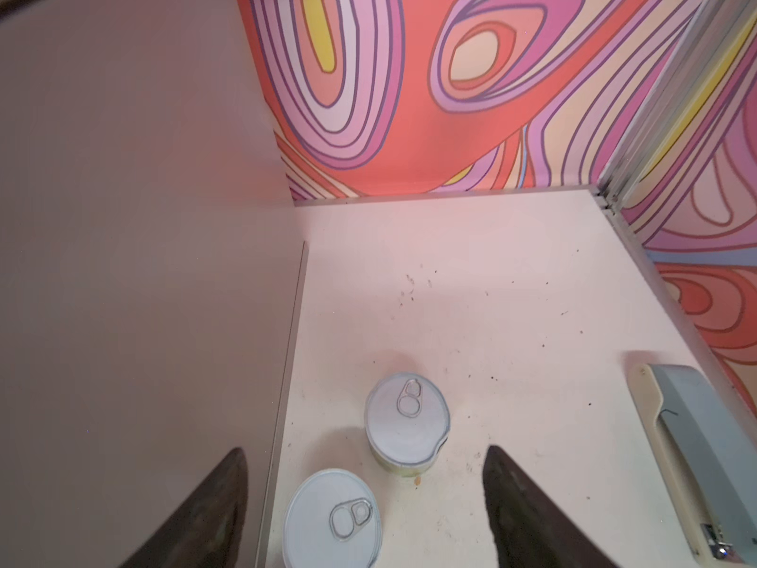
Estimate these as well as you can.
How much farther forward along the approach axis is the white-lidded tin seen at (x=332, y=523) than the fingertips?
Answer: Approx. 77mm.
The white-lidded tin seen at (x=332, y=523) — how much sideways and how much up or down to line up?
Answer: 19mm left and 173mm down, then it's aligned.
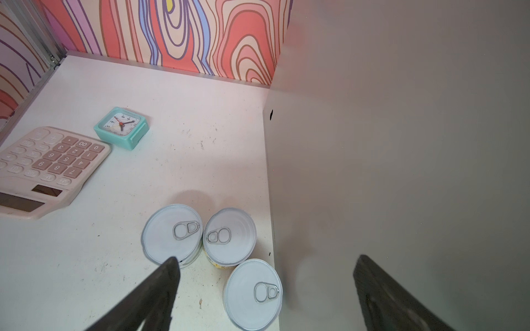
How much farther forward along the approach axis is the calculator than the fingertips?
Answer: Approx. 197mm.
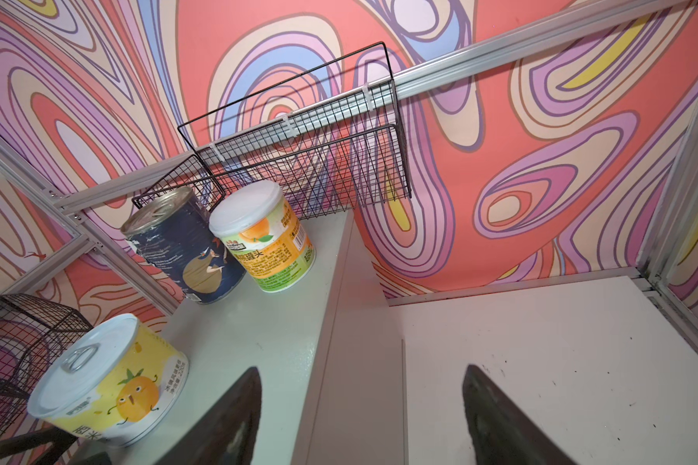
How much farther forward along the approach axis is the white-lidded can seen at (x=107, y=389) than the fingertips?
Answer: Approx. 59mm.
